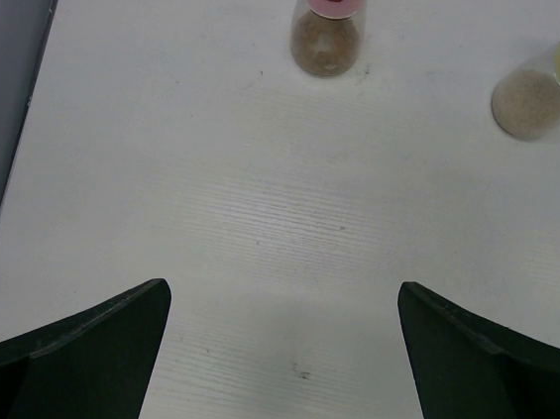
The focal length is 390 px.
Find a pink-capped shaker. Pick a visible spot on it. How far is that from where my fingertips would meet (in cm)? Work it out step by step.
Where the fingertips would meet: at (282, 289), depth ≈ 14.9 cm
Pink-capped shaker: at (327, 27), depth ≈ 29.1 cm
Ahead = object depth - fingertip depth = 29.1 - 14.9 = 14.2 cm
Right of the fingertips ≈ 2.8 cm
Down from the fingertips ≈ -18.2 cm
Total distance = √(ahead² + right² + down²) = √(14.2² + 2.8² + (-18.2)²) = 23.3 cm
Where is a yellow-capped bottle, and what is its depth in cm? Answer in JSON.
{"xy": [554, 84], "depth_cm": 28.0}
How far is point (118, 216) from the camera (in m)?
0.33
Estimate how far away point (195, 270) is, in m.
0.33
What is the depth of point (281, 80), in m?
0.34
